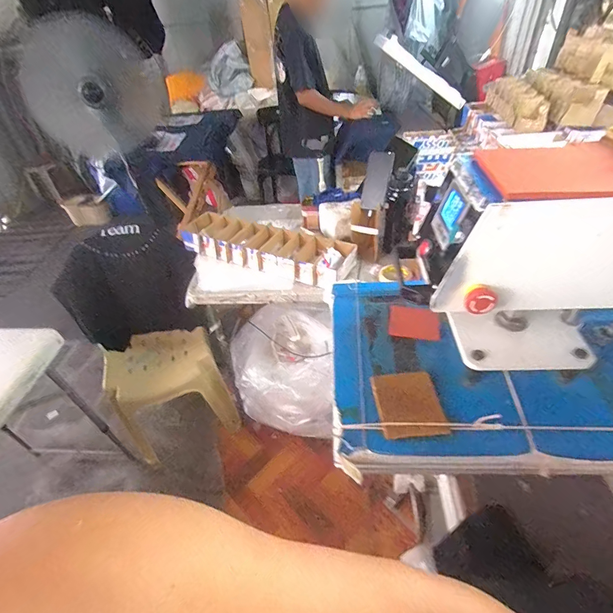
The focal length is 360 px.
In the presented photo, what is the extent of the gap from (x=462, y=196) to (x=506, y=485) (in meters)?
0.490

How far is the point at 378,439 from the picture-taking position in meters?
0.536

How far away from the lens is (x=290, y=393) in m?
1.241

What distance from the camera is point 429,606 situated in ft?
0.823

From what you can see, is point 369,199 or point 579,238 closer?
point 579,238

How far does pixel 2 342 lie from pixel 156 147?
1763mm

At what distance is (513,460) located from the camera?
52.5cm

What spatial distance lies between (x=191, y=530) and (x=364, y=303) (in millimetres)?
628

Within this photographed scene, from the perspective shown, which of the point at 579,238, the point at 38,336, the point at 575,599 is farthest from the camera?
the point at 38,336

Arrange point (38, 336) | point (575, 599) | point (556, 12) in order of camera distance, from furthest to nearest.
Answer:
point (556, 12) > point (38, 336) > point (575, 599)

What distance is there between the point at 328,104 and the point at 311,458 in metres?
1.770

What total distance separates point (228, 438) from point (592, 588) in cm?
143.6

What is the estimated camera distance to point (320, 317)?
1507 mm

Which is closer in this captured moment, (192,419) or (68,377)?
(192,419)

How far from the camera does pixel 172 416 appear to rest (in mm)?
1810

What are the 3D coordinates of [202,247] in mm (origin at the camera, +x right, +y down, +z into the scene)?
(-376, -214, 1307)

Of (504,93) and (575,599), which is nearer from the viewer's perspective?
(575,599)

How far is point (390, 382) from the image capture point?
609 mm

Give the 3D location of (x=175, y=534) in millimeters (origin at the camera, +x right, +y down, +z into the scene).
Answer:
(-66, 115, 182)

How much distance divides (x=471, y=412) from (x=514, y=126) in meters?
0.968

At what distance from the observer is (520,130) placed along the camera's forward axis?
1.092m

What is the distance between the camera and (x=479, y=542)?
55.5 cm

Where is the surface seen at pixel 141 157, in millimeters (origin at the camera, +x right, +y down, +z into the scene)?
(-1153, -1044, 2515)
